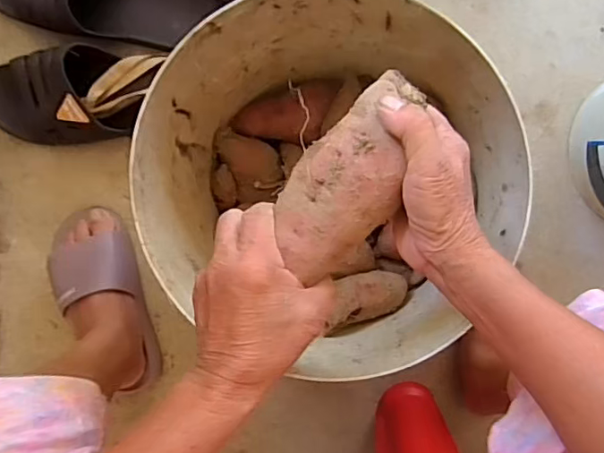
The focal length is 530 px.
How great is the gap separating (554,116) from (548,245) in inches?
7.11

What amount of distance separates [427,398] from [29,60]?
0.635 meters

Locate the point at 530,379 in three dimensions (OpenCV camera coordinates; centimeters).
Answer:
(13.6, 9.1, 29.0)

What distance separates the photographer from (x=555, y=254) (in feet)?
2.290

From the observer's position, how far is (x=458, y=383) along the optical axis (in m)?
0.700

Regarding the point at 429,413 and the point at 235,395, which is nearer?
the point at 235,395

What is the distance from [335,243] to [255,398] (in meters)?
0.104

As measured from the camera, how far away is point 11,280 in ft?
2.506

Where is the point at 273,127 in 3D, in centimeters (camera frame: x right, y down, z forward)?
(-2.6, -10.8, 60.8)

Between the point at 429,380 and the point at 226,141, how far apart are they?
423 mm

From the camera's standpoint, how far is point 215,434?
308 millimetres

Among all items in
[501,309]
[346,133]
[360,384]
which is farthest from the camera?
[360,384]

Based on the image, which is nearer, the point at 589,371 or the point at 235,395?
the point at 589,371

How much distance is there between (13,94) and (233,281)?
52.0 centimetres

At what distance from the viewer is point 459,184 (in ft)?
1.022

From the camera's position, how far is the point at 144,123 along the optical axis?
425mm

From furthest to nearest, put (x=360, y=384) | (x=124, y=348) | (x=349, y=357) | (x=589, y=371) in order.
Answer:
(x=360, y=384) > (x=124, y=348) > (x=349, y=357) > (x=589, y=371)

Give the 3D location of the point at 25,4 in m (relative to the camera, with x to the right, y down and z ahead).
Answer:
(-0.308, -0.255, 0.703)

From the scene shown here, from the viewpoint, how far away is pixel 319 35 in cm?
51.2

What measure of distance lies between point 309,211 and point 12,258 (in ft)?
1.870

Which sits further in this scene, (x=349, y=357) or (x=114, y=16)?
(x=114, y=16)

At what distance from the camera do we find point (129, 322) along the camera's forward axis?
685mm

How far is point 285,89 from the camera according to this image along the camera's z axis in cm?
60.6
